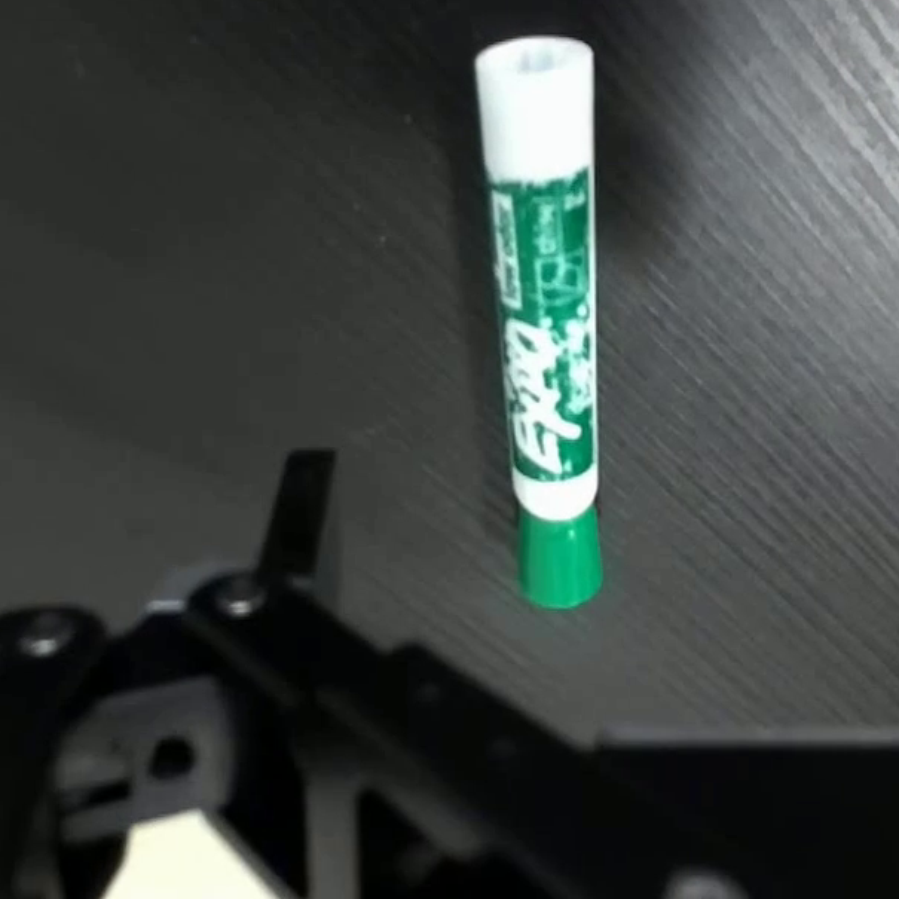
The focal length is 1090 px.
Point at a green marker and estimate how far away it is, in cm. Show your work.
Pixel: (546, 321)
Endpoints: (500, 323), (595, 322)
Apparent span = √((595 − 500)² + (323 − 322)²) = 95 px
Actual span ≈ 1.7 cm
Distance from the camera = focal length × actual span / apparent span = 1090 × 1.7 / 95 = 19.5 cm
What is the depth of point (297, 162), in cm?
19.3
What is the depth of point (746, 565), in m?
0.255
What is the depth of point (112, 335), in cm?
21.3
